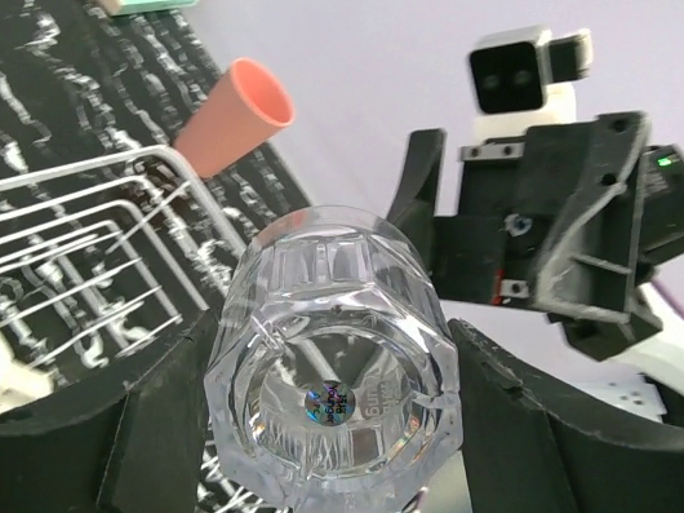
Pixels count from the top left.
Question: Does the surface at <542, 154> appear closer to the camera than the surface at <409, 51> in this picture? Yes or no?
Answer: Yes.

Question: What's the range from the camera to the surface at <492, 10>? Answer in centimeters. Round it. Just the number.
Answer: 68

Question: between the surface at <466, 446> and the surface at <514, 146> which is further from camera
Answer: surface at <514, 146>

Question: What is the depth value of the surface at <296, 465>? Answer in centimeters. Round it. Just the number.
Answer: 13

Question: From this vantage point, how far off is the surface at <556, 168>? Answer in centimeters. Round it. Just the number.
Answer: 26

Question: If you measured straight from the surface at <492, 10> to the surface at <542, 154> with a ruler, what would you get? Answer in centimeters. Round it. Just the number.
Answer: 50

